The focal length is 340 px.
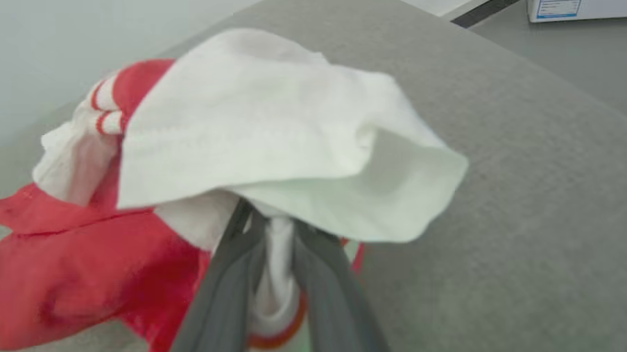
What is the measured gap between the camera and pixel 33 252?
12.1 cm

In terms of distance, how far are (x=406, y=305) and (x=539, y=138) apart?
4.42 inches

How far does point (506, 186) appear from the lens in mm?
168

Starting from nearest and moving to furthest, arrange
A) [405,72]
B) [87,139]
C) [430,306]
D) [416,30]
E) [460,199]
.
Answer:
[87,139], [430,306], [460,199], [405,72], [416,30]

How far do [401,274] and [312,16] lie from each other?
26.8 cm

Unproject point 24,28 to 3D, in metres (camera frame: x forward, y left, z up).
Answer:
(0.450, 0.433, 0.222)

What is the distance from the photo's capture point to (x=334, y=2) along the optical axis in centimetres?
33.9

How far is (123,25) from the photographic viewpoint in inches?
20.01

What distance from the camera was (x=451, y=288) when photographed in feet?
0.476

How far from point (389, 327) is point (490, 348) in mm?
36

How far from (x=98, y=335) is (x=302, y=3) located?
34.8cm

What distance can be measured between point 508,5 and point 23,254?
1.014 m

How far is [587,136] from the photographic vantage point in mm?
178

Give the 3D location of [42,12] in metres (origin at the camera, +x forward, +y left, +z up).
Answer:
(0.449, 0.402, 0.244)

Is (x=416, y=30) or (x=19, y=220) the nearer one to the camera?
(x=19, y=220)

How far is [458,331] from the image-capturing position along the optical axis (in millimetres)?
135

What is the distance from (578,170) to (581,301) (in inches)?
2.53

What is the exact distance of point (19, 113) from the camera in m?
0.516

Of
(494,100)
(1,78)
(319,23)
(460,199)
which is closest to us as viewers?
(460,199)

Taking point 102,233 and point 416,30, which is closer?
point 102,233

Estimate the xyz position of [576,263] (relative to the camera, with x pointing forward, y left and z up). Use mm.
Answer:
(141, -103, -34)

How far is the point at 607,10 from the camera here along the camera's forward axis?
2.243 feet

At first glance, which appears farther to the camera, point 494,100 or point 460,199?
point 494,100
